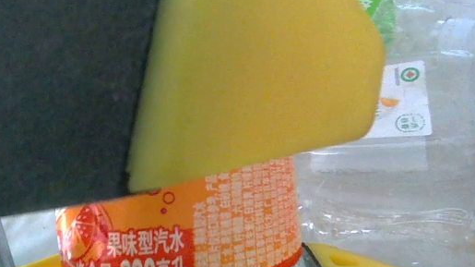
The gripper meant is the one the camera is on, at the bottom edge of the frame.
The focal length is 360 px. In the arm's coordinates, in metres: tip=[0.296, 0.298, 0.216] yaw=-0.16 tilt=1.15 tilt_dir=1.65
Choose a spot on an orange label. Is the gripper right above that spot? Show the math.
Orange label: pixel (219, 234)
Where the gripper would land: (198, 265)
Gap right in the picture ≈ 0.019 m
Gap up in the picture ≈ -0.004 m
Picture right, in the arm's axes = (cos(yaw), sin(yaw)) = (cos(-0.16), sin(-0.16)) = (0.987, -0.159)
Picture up, in the arm's axes = (-sin(yaw), cos(yaw)) = (0.159, 0.987)
Move = gap right × picture right + gap up × picture up = 0.019 × (0.987, -0.159) + (-0.004) × (0.159, 0.987) = (0.018, -0.007) m
New position = tip + move = (0.296, 0.298) + (0.018, -0.007) = (0.314, 0.291) m
Distance to move = √(0.018² + (-0.007)²) = 0.019 m
Lined up (within 0.02 m)? 0.019 < 0.02, so yes
